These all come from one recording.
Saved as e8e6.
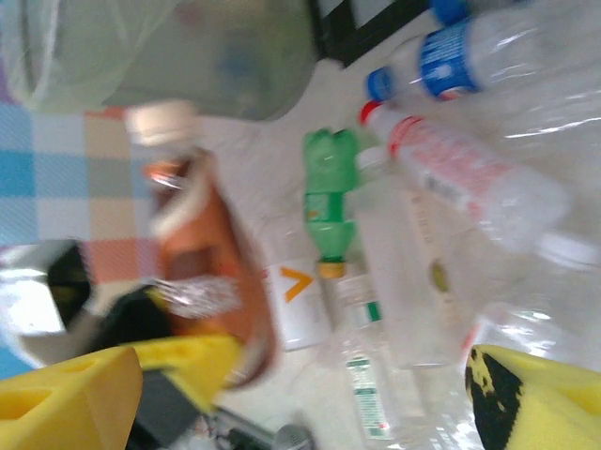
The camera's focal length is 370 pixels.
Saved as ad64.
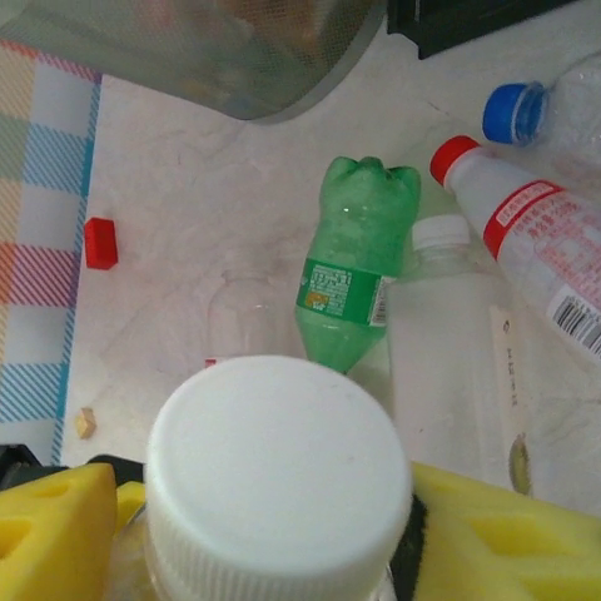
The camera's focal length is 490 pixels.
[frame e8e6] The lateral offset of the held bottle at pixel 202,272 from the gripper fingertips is 2 inches to the left.
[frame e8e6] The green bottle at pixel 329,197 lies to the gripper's right.
